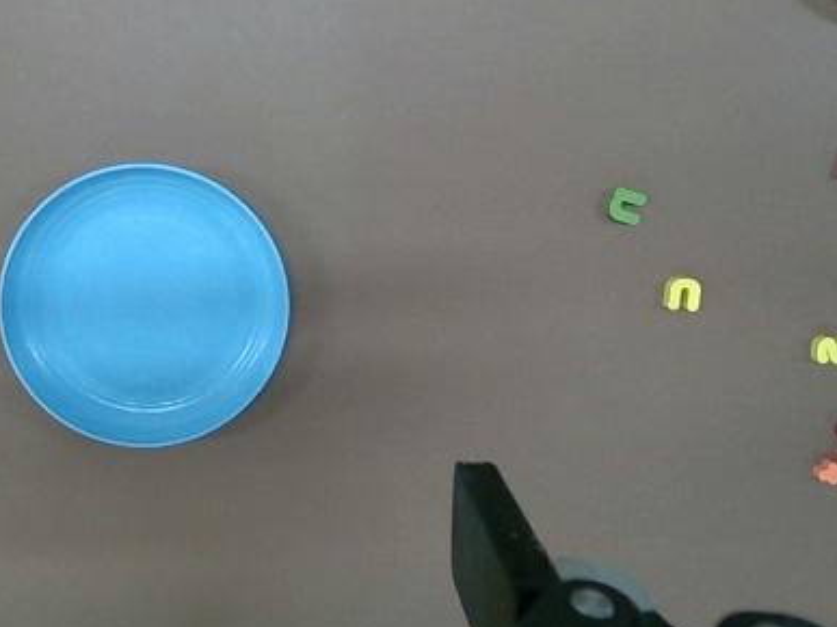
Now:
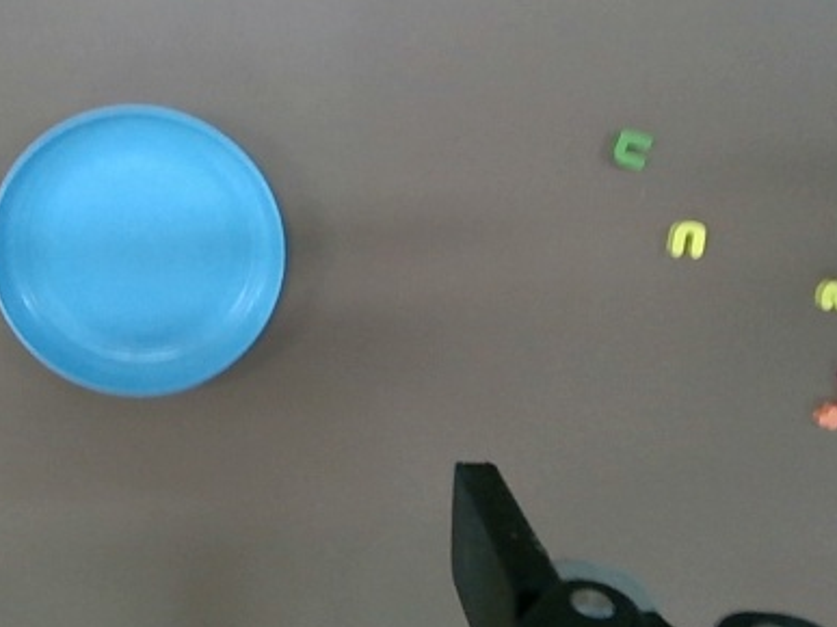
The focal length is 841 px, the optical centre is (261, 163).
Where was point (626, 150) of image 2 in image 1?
[621, 206]
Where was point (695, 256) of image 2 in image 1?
[691, 310]
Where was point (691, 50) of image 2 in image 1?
[682, 110]
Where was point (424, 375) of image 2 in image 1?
[426, 428]
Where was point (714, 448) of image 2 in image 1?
[715, 504]
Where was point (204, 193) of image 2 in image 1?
[210, 247]
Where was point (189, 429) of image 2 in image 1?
[193, 481]
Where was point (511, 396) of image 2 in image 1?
[512, 450]
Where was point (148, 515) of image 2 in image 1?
[151, 569]
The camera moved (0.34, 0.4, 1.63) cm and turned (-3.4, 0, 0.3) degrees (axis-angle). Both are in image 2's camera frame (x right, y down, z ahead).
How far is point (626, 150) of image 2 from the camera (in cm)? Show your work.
In image 1: (621, 206)
Lens distortion: small
With the camera's turn undone = (621, 206) rotated by (3.4, 0, -0.3) degrees = (621, 154)
Parallax in x = 621 - 626 = -5 px, too small to triangulate
Depth by eye: about 58.2 cm
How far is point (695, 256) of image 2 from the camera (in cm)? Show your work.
In image 1: (691, 310)
Lens distortion: small
With the camera's turn undone = (691, 310) rotated by (3.4, 0, -0.3) degrees = (688, 257)
Parallax in x = 688 - 695 = -7 px, too small to triangulate
Depth by eye: about 59.6 cm
